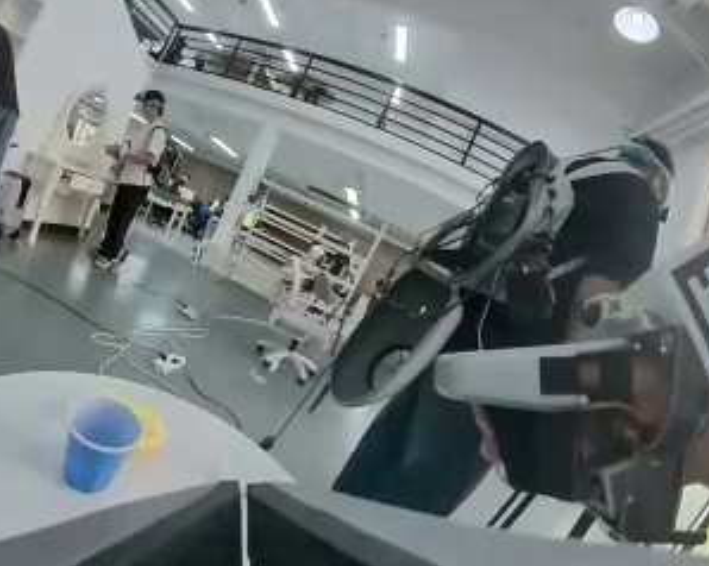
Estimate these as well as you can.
**The surface at (251, 115): more than 10 m from the lens or not? Write 1 for yes and 0 for no.**
0

**How far into the scene is the surface at (229, 329), counting from the camera, in m? Round it.**
3.0 m.

**Report the depth value at the surface at (24, 184). Answer in m. Round it.**
2.0 m.

**What's the camera depth reading for the surface at (44, 131), in m? Round it.**
2.2 m.

**Along the viewing direction, how far away is the surface at (124, 200), in m? Round it.**
2.7 m.

**whether the surface at (255, 431) is farther from the viewer than the surface at (182, 336)
Write 1 for yes and 0 for no.**
0

**Say how far the surface at (124, 200) is from the surface at (44, 131). Answer in m. Round it.**
1.0 m.

